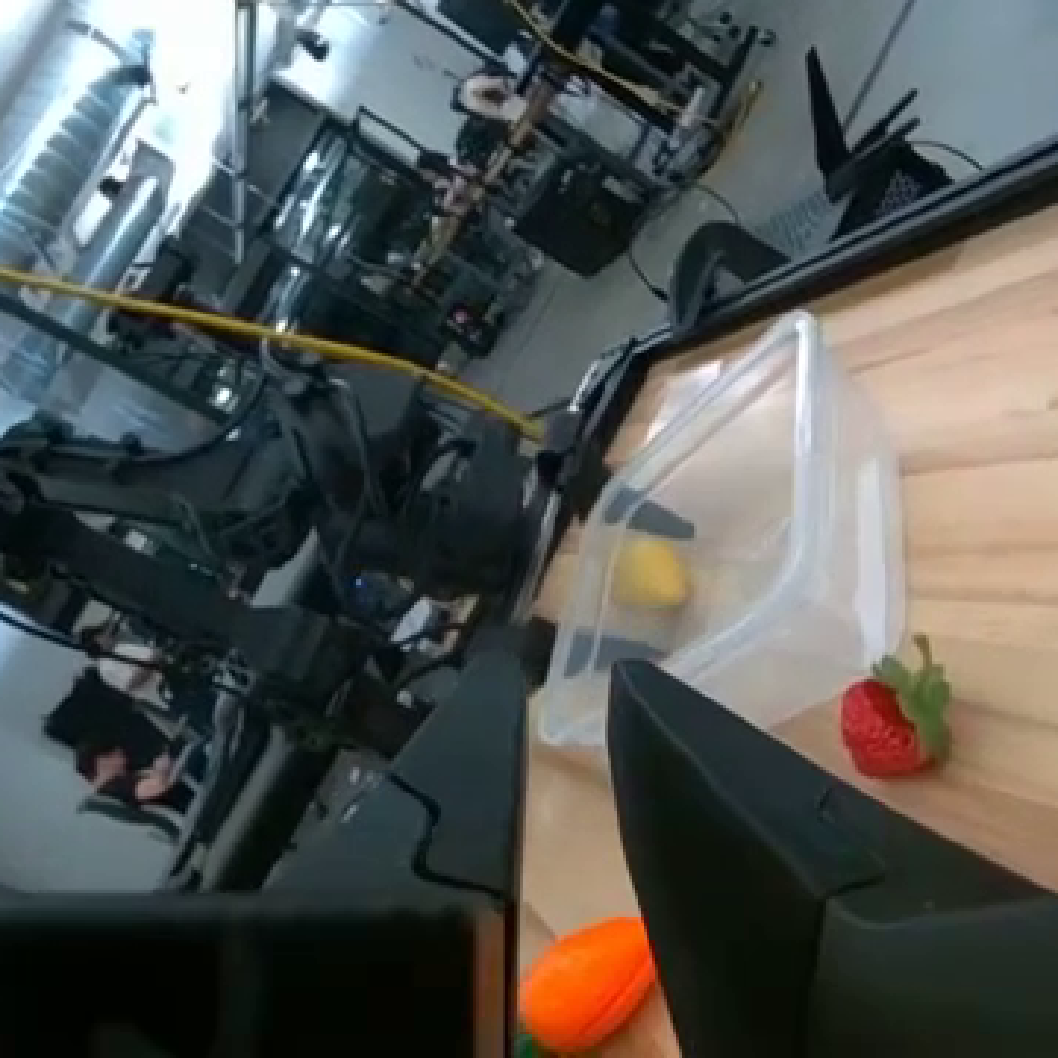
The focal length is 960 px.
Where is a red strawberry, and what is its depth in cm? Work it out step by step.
Position in the image: (894, 733)
Edge pixels: (840, 728), (952, 691)
Apparent size = sqrt((952 - 840)^2 + (728 - 691)^2) = 118 px
True size ≈ 3.7 cm
Distance from the camera = focal length * true size / apparent size = 960 * 3.7 / 118 = 30.1 cm
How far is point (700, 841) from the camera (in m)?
0.077
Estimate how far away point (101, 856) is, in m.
4.190
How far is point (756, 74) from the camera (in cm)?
418.5
